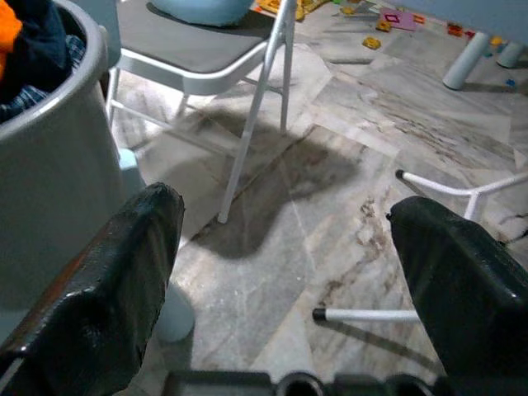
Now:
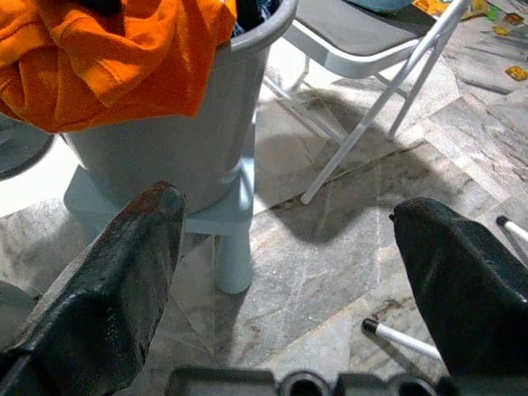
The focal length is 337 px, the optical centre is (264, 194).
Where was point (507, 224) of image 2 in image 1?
[405, 175]
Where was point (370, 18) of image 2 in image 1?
[215, 34]
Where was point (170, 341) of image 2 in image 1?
out of view
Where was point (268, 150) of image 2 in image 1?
[172, 183]
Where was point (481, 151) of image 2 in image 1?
[364, 119]
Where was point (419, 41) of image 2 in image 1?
[267, 42]
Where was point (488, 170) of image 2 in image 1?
[376, 133]
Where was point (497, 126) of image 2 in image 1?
[370, 93]
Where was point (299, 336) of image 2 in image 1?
[258, 353]
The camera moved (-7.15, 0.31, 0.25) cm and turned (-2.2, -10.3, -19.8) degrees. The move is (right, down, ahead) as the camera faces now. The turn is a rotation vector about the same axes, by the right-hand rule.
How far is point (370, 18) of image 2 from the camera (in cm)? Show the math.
In image 1: (215, 34)
Lens distortion: small
Without the rotation = (215, 34) rotated by (2.2, 10.3, 19.8) degrees = (335, 20)
Parallax in x = 335 - 370 = -35 px
Pixels from centre = 335 - 264 = 71 px
Depth = (focal length × move right - pixels from centre × move ahead) / parallax = (337 × (-7.15) - 71 × 0.25) / (-35) = (-2409.55 - 17.75) / (-35) = -2427.3 / (-35) = 69.4 cm
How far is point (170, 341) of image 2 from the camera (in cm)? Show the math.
In image 1: out of view, so can't triangulate
Depth by eye ≈ 70.4 cm
